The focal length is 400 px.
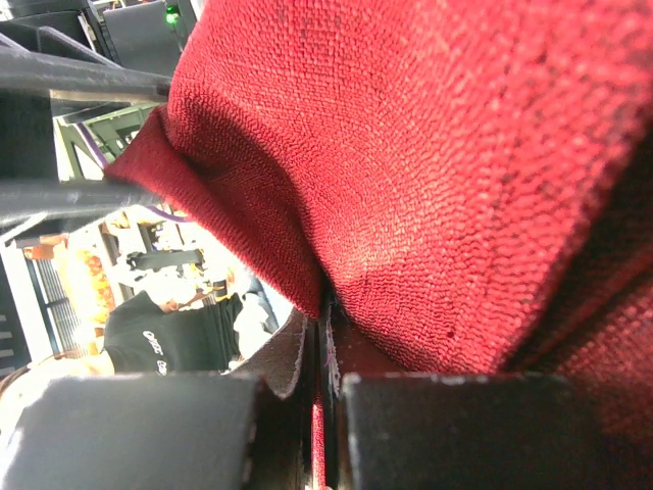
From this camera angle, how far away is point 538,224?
61mm

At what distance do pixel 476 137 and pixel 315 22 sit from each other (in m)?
0.043

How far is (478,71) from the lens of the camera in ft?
0.198

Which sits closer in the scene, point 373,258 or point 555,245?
point 555,245

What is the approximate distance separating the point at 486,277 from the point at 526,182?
2.1cm

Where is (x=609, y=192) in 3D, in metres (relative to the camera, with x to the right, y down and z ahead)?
(0.038, -0.007, 0.052)

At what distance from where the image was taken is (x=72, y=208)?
0.347 ft

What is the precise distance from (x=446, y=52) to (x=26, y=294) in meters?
3.096

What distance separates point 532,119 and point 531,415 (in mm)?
41

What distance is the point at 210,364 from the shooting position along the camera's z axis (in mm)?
1063

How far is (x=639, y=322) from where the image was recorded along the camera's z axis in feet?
0.187

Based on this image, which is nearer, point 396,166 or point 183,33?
point 396,166

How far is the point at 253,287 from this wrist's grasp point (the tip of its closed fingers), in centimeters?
65.0

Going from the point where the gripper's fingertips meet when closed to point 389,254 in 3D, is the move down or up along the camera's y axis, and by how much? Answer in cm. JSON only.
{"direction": "up", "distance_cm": 1.9}

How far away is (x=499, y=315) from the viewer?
73 millimetres

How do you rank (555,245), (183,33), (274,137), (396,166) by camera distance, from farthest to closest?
(183,33), (274,137), (396,166), (555,245)

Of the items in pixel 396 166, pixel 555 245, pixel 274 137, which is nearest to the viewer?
pixel 555 245

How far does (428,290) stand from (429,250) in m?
0.010

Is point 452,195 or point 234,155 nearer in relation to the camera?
point 452,195

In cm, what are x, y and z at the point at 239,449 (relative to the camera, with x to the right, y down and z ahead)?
(-0.8, 1.9, 3.6)

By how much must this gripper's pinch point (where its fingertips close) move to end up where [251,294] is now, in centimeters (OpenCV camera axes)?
(-13.9, 7.3, 62.2)

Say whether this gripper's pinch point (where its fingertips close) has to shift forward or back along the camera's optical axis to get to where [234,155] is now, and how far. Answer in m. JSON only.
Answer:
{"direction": "back", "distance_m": 0.026}

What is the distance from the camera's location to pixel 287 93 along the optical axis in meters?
0.097

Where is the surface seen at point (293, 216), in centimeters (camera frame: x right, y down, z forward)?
(-1.0, -1.0, 13.2)

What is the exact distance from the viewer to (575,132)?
5.2cm

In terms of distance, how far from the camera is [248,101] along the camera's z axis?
10.4 centimetres

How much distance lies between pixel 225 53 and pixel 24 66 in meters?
0.048
